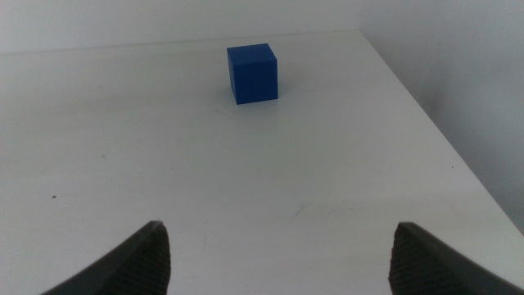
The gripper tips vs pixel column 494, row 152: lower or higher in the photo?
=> lower
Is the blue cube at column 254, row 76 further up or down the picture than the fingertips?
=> up
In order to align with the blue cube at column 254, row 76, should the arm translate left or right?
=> left
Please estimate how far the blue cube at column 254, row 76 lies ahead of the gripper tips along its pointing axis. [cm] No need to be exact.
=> about 33 cm
